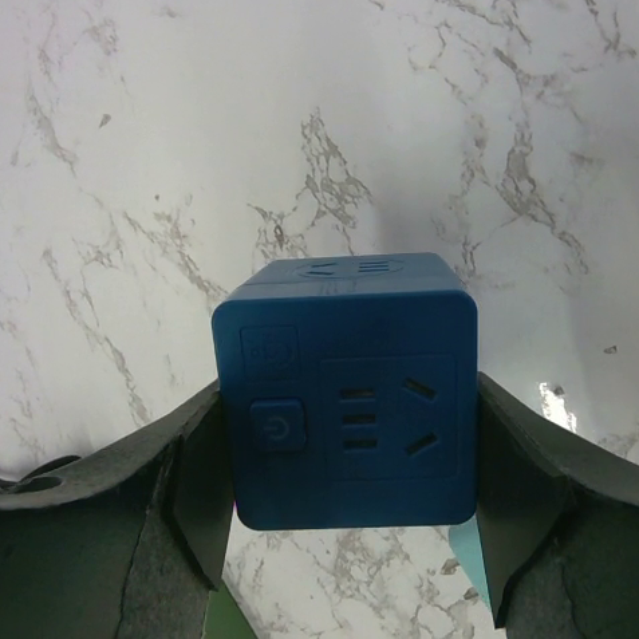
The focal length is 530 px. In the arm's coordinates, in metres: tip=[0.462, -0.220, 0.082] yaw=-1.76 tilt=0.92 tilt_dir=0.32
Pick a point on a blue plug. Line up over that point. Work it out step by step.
Blue plug: pixel (346, 354)
Spot straight below the gripper: (355, 385)
Gap right in the image ≈ 0.017 m
Gap up in the image ≈ 0.016 m
Image right, in the arm's axes = (cos(yaw), sin(yaw)) = (cos(-1.76), sin(-1.76)) = (-0.188, -0.982)
Image up, in the arm's axes = (-sin(yaw), cos(yaw)) = (0.982, -0.188)
Move = gap right × image right + gap up × image up = 0.017 × (-0.188, -0.982) + 0.016 × (0.982, -0.188) = (0.013, -0.020) m
Goal = tip + move = (0.462, -0.220) + (0.013, -0.020) = (0.475, -0.240) m
Length of the move = √(0.013² + (-0.020)²) = 0.024 m
Lined up before the move (within 0.02 m)? 0.024 ≥ 0.02, so no
